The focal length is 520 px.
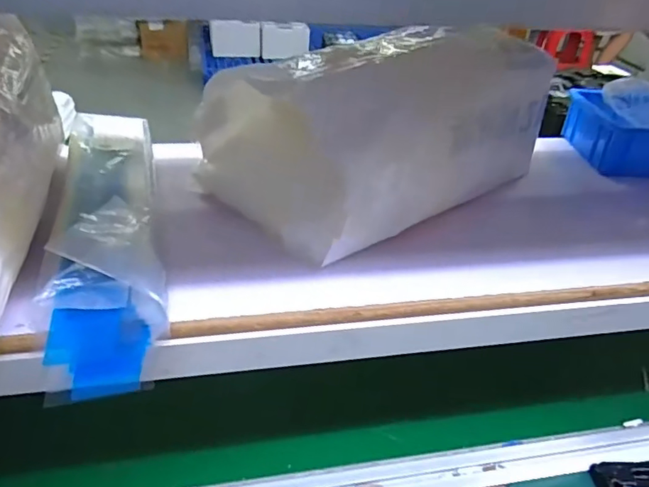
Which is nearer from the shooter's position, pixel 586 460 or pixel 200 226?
pixel 200 226

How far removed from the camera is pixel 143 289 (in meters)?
0.368

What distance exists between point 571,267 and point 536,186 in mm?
132

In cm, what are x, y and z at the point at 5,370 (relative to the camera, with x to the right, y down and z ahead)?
(-21.7, 8.7, 35.1)

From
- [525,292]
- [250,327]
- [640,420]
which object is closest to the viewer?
[250,327]

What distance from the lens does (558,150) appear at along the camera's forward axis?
2.173 ft

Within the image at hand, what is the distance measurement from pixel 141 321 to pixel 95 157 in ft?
0.749

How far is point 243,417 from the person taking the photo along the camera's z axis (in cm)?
67.0

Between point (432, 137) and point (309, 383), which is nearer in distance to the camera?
point (432, 137)

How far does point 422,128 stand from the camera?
0.428 meters

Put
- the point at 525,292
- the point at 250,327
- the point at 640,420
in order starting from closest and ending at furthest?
1. the point at 250,327
2. the point at 525,292
3. the point at 640,420

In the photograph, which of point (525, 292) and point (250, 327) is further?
point (525, 292)

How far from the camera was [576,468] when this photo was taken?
1.828 ft

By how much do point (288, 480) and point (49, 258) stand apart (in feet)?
1.051

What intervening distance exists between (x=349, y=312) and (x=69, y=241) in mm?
225

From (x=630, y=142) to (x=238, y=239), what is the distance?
1.496 feet

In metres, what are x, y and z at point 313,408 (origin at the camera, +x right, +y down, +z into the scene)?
(-0.015, 0.225, 0.704)

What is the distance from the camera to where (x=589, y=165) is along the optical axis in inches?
24.96

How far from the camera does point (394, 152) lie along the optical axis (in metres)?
0.419

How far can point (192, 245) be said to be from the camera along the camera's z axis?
0.441m

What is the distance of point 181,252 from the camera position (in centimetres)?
43.2

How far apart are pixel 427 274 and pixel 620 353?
15.66 inches

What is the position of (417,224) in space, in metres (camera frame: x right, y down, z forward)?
(0.086, -0.018, 0.480)
